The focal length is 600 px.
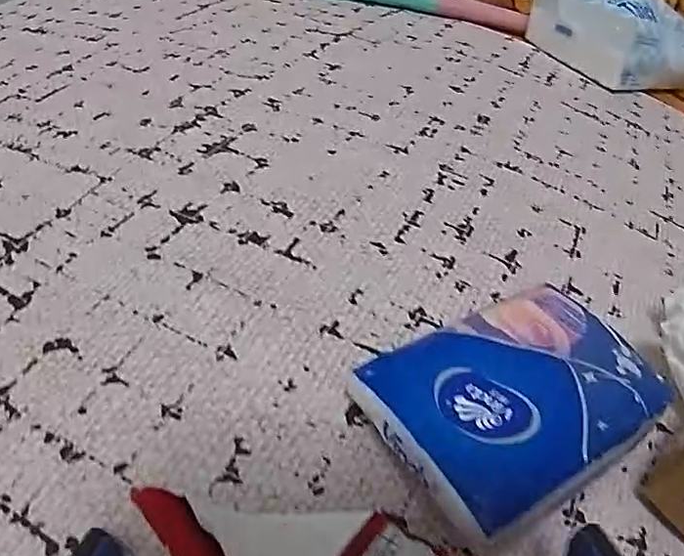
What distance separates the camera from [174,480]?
0.417 feet

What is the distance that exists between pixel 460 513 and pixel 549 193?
169mm

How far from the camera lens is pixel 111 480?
0.408 ft

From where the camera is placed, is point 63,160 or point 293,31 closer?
point 63,160

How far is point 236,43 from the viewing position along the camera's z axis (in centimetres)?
32.0

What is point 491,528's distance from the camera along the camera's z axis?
0.11m

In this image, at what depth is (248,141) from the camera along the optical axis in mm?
239

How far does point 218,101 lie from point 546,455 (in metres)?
0.21

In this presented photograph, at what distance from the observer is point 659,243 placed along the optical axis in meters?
0.24

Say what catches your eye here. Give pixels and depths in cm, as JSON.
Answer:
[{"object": "blue tissue pack", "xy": [508, 409], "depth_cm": 13.0}, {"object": "patterned tablecloth", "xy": [49, 234], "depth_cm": 18.3}]

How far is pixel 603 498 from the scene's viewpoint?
0.14 m

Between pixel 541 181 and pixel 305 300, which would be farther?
pixel 541 181

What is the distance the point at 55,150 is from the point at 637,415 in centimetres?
22.4

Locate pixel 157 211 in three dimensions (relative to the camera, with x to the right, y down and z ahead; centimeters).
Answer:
(-6.2, -2.4, 19.8)

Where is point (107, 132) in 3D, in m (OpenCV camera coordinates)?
(-0.096, -0.063, 0.234)

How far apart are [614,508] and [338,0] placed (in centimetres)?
38.9

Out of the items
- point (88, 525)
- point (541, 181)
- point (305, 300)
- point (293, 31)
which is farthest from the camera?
point (293, 31)

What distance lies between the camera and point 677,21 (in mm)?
393
